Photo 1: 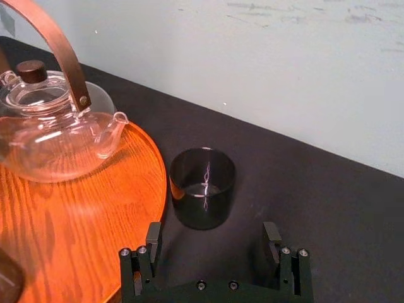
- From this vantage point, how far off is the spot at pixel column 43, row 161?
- 0.264 m
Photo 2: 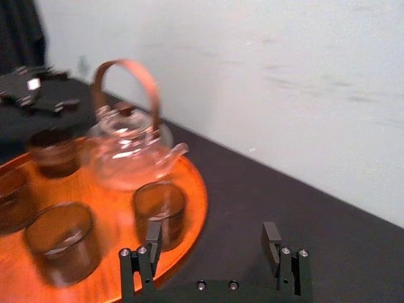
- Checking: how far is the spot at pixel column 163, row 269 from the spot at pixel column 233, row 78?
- 0.360 m
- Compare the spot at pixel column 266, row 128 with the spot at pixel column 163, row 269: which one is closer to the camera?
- The spot at pixel column 163, row 269
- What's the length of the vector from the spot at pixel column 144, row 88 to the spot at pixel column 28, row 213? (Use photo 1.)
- 0.299 m
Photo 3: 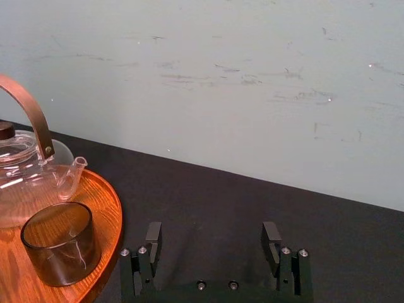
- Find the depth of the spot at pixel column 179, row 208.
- 0.371 m
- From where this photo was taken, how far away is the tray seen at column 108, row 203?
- 0.369 m
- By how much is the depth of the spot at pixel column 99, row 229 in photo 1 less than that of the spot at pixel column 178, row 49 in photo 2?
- 0.294 m
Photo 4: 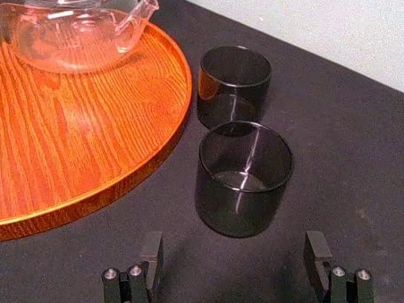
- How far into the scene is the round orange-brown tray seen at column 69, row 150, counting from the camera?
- 0.299 m
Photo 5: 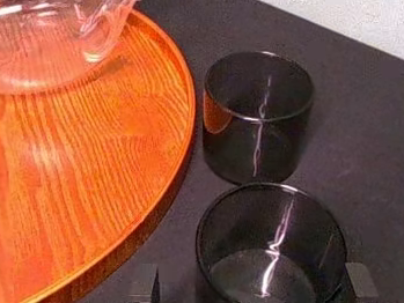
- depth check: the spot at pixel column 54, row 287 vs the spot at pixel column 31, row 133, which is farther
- The spot at pixel column 31, row 133
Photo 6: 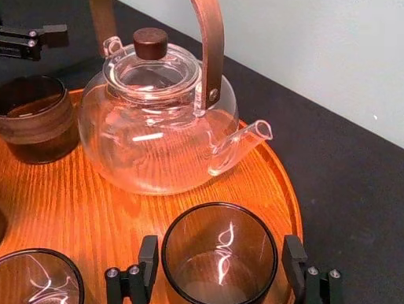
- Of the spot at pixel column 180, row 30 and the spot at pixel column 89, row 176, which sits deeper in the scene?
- The spot at pixel column 180, row 30
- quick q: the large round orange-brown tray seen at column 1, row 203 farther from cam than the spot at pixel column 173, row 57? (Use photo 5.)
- No
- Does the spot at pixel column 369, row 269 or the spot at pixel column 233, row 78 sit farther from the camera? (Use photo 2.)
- The spot at pixel column 233, row 78
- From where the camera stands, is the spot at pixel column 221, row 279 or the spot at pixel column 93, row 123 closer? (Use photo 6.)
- The spot at pixel column 221, row 279
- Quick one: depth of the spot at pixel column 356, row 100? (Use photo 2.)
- 0.362 m
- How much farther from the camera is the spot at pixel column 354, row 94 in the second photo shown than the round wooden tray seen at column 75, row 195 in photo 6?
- 0.086 m
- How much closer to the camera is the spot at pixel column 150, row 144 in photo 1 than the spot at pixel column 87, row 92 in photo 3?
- 0.183 m
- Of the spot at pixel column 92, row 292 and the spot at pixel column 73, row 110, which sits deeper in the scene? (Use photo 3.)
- The spot at pixel column 73, row 110
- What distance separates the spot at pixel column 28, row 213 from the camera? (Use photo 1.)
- 0.265 m
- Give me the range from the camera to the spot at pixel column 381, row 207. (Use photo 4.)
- 0.282 m
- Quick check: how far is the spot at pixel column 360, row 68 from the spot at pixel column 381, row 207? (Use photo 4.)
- 0.211 m
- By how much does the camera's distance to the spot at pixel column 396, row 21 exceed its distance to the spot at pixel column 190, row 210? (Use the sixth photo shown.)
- 0.102 m
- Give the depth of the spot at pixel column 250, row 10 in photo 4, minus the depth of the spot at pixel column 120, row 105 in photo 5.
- 0.150 m
